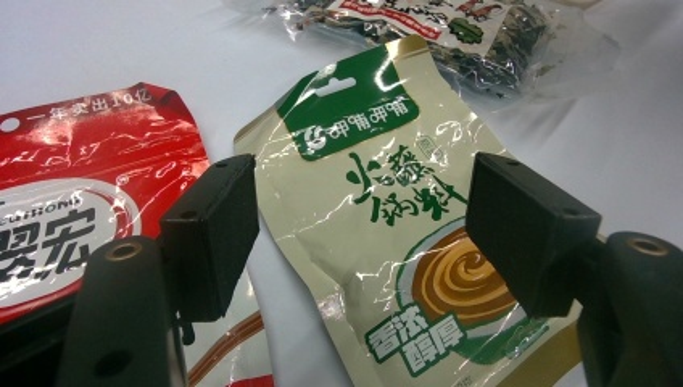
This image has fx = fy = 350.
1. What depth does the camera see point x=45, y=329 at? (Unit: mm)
61mm
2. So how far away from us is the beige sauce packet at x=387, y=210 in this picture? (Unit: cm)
16.3cm
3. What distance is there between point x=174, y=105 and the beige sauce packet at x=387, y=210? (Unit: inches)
4.8in
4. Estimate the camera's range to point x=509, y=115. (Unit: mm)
222mm
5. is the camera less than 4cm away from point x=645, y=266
No
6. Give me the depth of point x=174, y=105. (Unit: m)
0.179m
